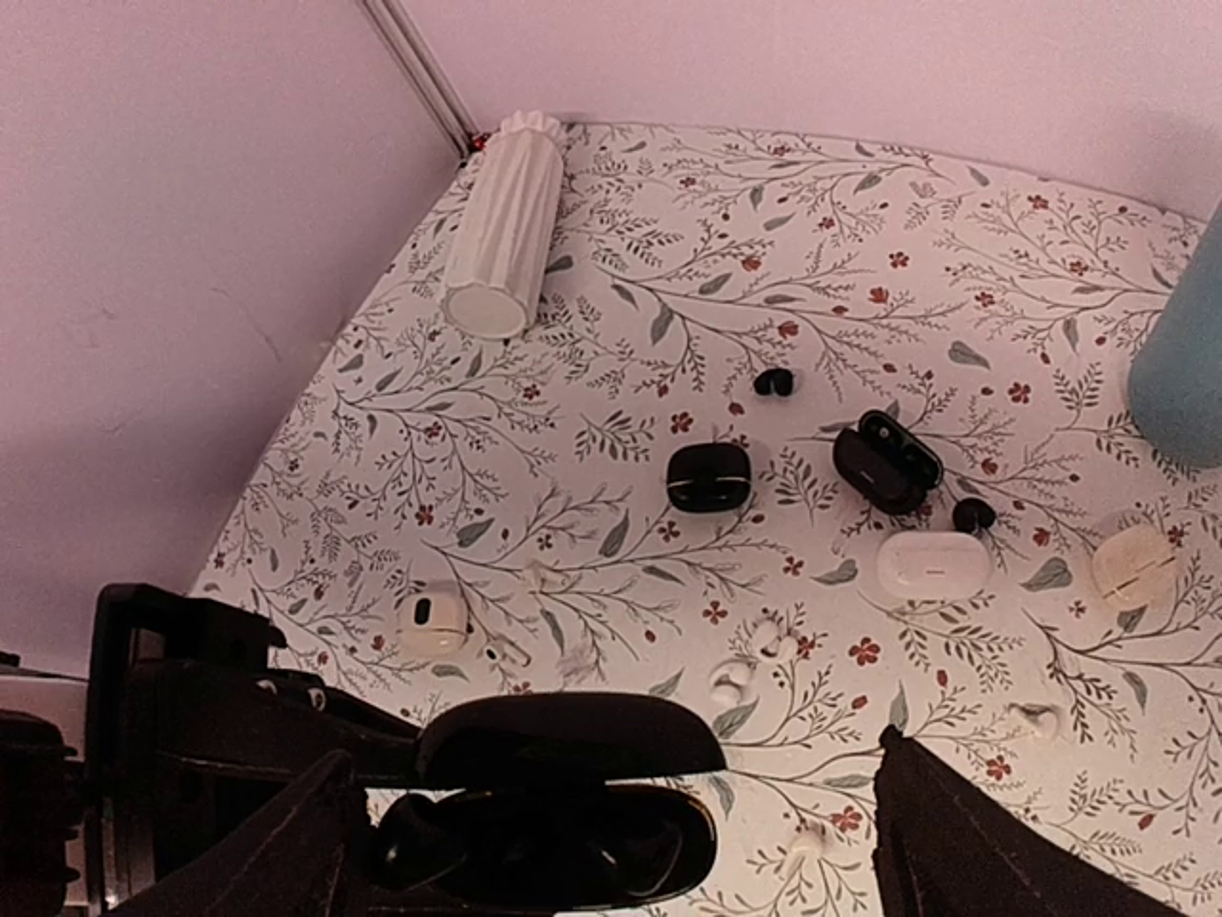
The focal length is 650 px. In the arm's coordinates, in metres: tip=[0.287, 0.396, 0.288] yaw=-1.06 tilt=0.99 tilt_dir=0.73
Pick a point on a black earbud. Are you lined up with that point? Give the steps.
Black earbud: at (974, 516)
Where the gripper would land if it went straight down: (634, 787)
Offset right in the image ≈ 0.132 m
Offset up in the image ≈ 0.132 m
Image right, in the arm's axes = (cos(yaw), sin(yaw)) = (cos(-1.06), sin(-1.06)) = (0.489, -0.872)
Image up, in the arm's axes = (-sin(yaw), cos(yaw)) = (0.872, 0.489)
Move = offset right · image right + offset up · image up = 0.132 · (0.489, -0.872) + 0.132 · (0.872, 0.489) = (0.180, -0.051) m
Target = tip + move = (0.287, 0.396) + (0.180, -0.051) = (0.467, 0.345) m
Length of the move = √(0.180² + (-0.051)²) = 0.187 m
Lined up (within 0.02 m)? 0.187 ≥ 0.02, so no
